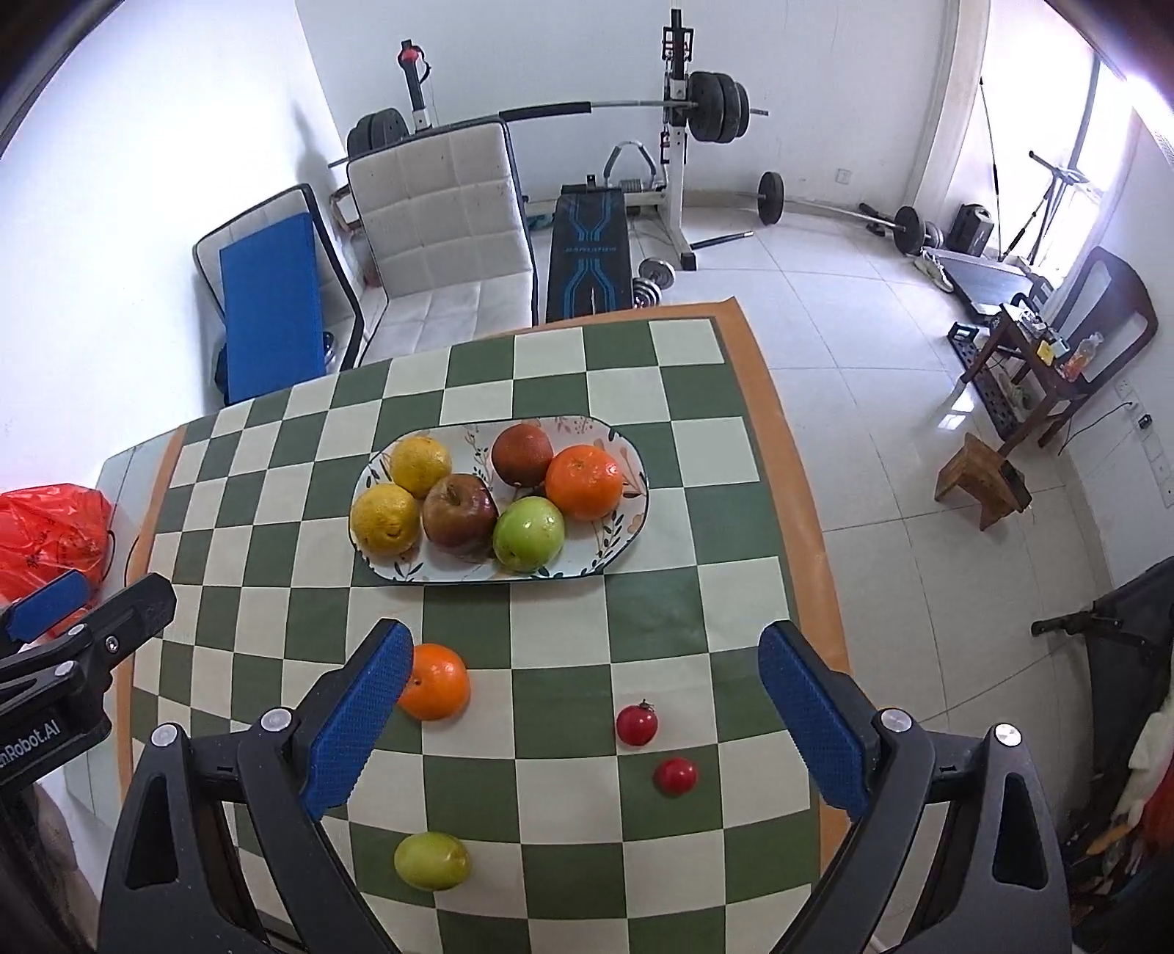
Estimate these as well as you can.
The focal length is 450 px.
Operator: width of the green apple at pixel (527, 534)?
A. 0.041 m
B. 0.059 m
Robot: B. 0.059 m
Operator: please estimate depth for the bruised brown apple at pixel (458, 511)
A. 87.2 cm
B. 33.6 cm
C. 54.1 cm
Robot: B. 33.6 cm
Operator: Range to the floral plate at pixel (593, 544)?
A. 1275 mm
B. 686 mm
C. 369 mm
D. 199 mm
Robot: C. 369 mm
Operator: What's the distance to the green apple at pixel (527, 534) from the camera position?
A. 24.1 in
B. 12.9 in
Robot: B. 12.9 in
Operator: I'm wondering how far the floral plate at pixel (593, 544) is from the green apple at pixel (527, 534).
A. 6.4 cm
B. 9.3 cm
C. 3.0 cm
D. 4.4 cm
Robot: A. 6.4 cm
